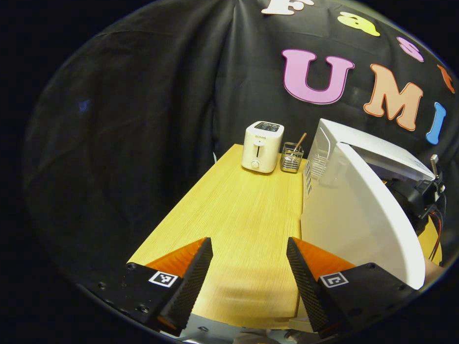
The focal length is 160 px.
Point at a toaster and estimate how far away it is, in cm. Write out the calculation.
Position in the image: (262, 146)
Endpoints: (243, 143), (278, 150)
Size in pixels = sqrt((278 - 243)**2 + (150 - 143)**2) = 36 px
Real size ~ 12.0 cm
Depth = focal length * real size / size in pixels = 160 * 12.0 / 36 = 53.3 cm
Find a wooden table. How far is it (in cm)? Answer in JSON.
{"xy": [242, 209], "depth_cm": 39.3}
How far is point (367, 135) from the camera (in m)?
0.379
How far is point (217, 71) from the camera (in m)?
0.579
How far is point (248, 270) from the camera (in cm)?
24.7
